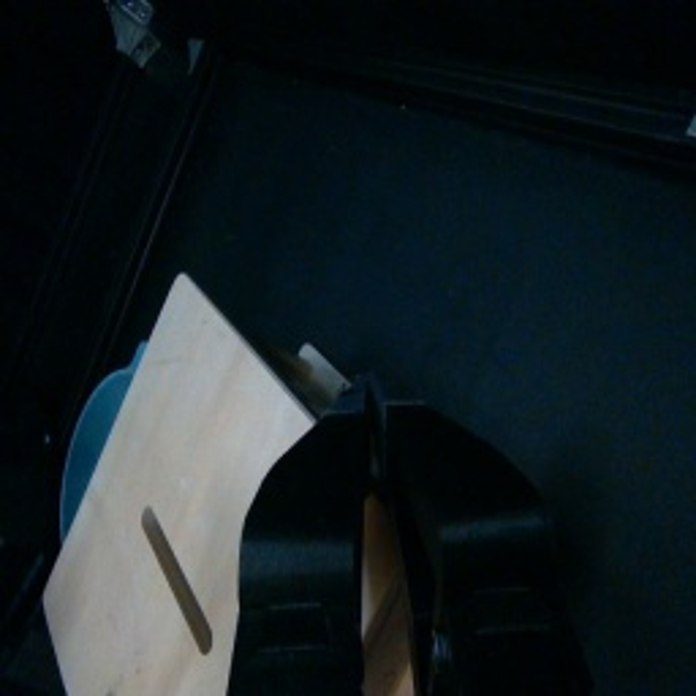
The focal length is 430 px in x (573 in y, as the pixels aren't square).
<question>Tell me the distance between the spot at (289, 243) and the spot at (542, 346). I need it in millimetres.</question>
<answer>About 197 millimetres, straight-line.</answer>
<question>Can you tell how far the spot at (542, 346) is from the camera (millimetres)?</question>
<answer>I'd say 214 millimetres.</answer>
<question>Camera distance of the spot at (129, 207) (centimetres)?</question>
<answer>46 centimetres, roughly.</answer>
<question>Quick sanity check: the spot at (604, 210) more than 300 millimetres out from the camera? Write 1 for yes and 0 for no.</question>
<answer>0</answer>
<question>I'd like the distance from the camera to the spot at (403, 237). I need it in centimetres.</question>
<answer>Estimated at 28 centimetres.</answer>
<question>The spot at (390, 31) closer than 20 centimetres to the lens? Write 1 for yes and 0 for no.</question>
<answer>0</answer>
